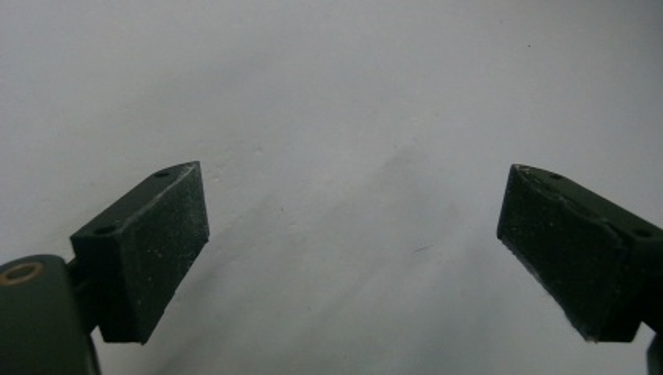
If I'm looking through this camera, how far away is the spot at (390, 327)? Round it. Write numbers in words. twelve centimetres
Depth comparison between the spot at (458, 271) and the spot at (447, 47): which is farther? the spot at (447, 47)
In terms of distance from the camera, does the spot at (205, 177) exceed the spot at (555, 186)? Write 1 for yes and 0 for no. 1
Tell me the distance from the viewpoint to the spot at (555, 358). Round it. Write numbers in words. twelve centimetres
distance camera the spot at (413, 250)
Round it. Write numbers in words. thirteen centimetres
